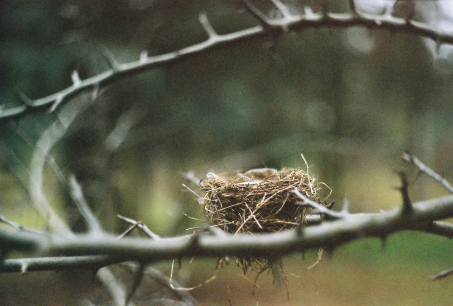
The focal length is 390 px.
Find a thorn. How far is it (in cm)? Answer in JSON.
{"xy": [405, 195], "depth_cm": 29.6}
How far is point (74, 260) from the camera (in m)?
0.39
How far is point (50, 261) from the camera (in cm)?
40.6
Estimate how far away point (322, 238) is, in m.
0.30
